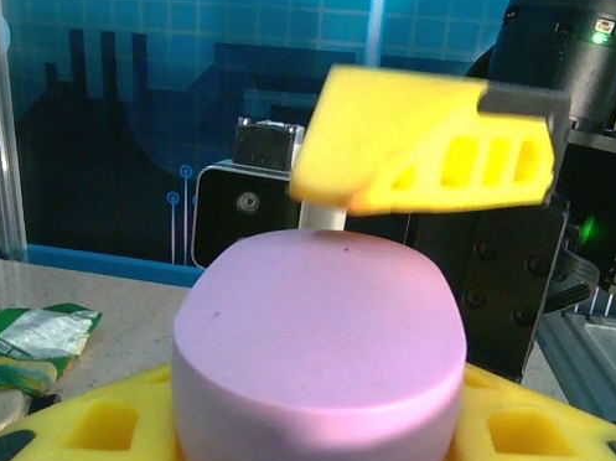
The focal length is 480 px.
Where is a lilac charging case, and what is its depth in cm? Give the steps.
Pixel: (320, 340)
Endpoints: (172, 369), (462, 369)
Apparent span = 462 − 172 = 290 px
Real span ≈ 3.6 cm
Distance from the camera = focal length × real span / apparent span = 480 × 3.6 / 290 = 6.0 cm
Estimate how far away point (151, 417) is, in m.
0.064
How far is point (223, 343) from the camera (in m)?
0.060
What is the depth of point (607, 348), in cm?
53.2
